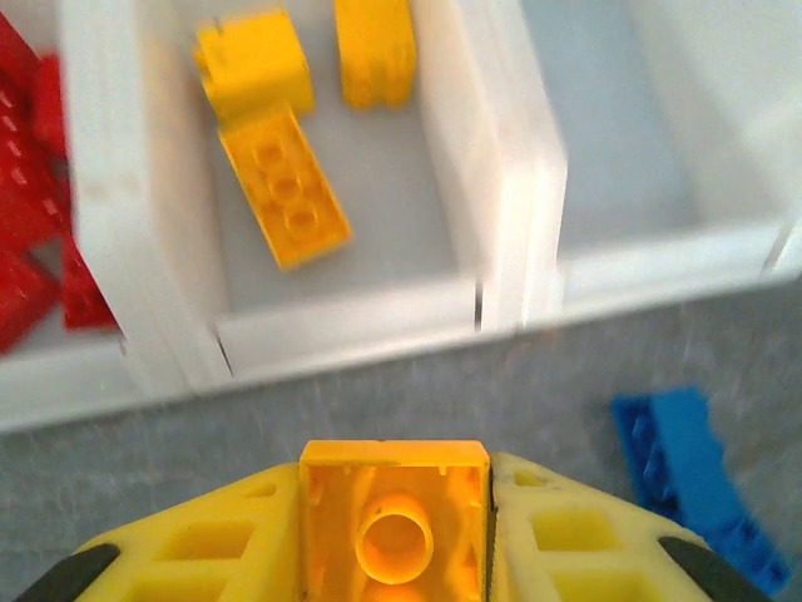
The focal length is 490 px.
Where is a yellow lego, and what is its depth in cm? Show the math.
Pixel: (302, 220)
Edge pixels: (250, 203), (320, 169)
Size in pixels = √((320 - 250)² + (203 - 169)²) = 78 px
Physical size ≈ 3.1 cm
Distance from the camera = focal length · physical size / size in pixels = 490 · 3.1 / 78 = 19.5 cm
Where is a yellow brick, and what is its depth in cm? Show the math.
Pixel: (374, 28)
Edge pixels: (340, 56), (415, 49)
Size in pixels = √((415 - 340)² + (56 - 49)²) = 75 px
Physical size ≈ 3.2 cm
Distance from the camera = focal length · physical size / size in pixels = 490 · 3.2 / 75 = 20.9 cm
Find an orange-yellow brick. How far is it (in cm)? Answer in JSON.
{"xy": [394, 511], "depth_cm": 7.8}
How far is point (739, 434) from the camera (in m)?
0.212
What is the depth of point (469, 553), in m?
0.080
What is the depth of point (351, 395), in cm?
20.6
